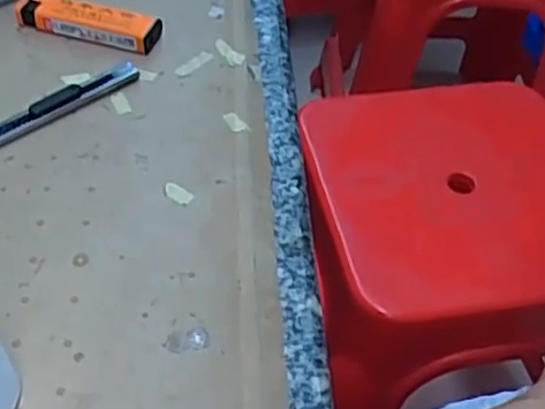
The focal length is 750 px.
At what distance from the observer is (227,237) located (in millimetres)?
326

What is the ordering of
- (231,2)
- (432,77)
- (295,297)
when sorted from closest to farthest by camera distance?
(295,297), (231,2), (432,77)

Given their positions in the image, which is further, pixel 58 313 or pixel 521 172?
pixel 521 172

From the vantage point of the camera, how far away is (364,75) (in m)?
1.16

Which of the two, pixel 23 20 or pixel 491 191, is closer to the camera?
pixel 23 20

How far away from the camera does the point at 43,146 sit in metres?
0.35

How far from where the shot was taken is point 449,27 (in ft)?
4.96

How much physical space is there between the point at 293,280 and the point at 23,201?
12.7cm

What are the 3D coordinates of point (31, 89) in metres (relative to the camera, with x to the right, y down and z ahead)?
(-0.130, -0.062, 0.395)

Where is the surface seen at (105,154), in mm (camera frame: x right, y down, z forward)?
(-80, -24, 355)

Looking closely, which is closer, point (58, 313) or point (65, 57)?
point (58, 313)

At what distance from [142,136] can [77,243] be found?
2.77 inches

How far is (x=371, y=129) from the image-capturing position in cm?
76.0

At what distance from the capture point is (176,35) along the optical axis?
0.42m

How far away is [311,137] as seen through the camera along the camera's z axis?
0.74m

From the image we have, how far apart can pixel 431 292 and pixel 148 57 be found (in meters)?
0.34

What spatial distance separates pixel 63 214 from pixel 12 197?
27mm

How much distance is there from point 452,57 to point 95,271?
1.39m

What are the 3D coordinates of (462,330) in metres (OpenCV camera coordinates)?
(0.162, 0.107, 0.648)

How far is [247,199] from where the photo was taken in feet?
1.13

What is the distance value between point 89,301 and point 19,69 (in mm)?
165

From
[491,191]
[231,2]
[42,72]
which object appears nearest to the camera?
[42,72]

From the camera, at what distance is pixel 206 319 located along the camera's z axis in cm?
29.8
